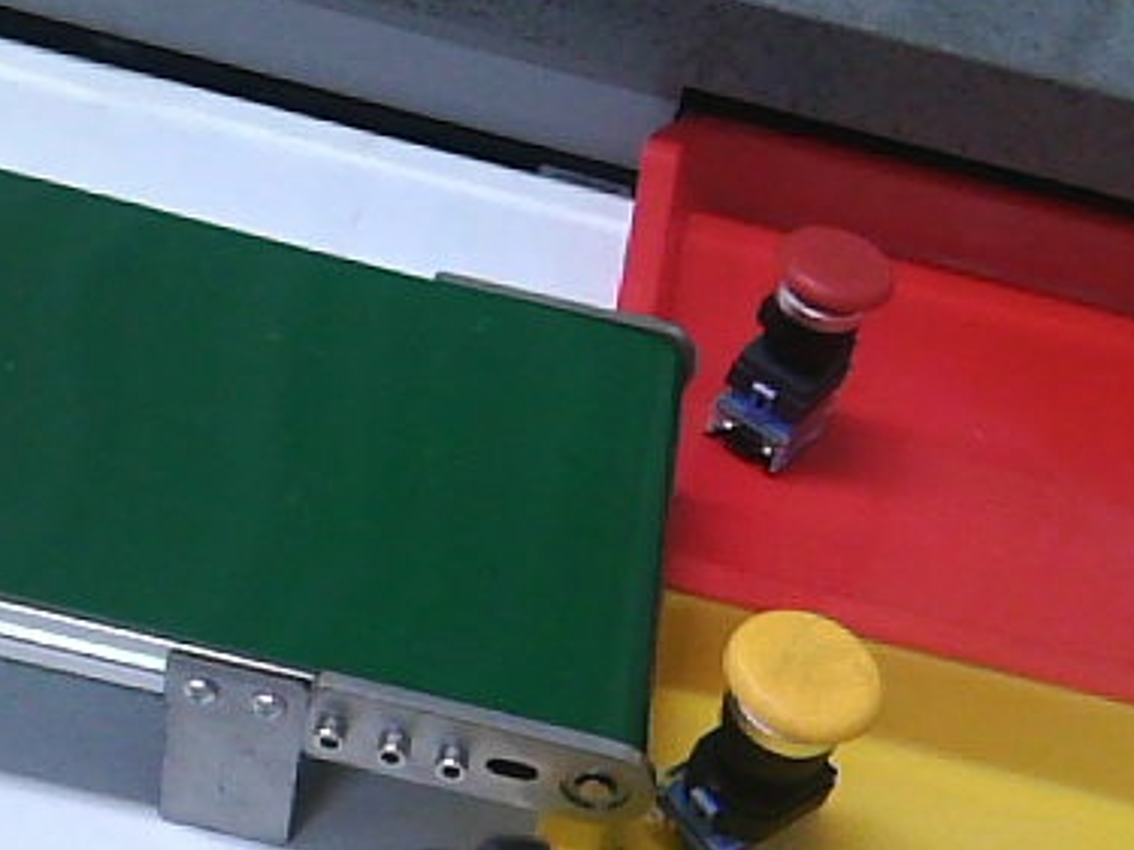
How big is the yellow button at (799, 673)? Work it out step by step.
Real size ≈ 3.5 cm
Opposite edges: (769, 613), (834, 742)
Apparent size = sqrt((834 - 769)^2 + (742 - 613)^2) = 144 px
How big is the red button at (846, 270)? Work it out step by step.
Real size ≈ 3.4 cm
Opposite edges: (784, 270), (890, 270)
Apparent size = 890 - 784 = 106 px
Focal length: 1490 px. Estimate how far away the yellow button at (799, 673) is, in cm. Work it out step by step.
Distance = focal length * real size / apparent size = 1490 * 3.5 / 144 = 36.2 cm
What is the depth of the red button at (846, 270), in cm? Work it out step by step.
Distance = focal length * real size / apparent size = 1490 * 3.4 / 106 = 47.8 cm
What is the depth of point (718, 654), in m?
0.432
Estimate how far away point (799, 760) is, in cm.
35.5
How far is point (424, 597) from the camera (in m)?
0.355
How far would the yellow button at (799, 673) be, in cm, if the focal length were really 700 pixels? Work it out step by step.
Distance = focal length * real size / apparent size = 700 * 3.5 / 144 = 17.0 cm
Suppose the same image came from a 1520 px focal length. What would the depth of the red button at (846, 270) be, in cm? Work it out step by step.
Distance = focal length * real size / apparent size = 1520 * 3.4 / 106 = 48.8 cm
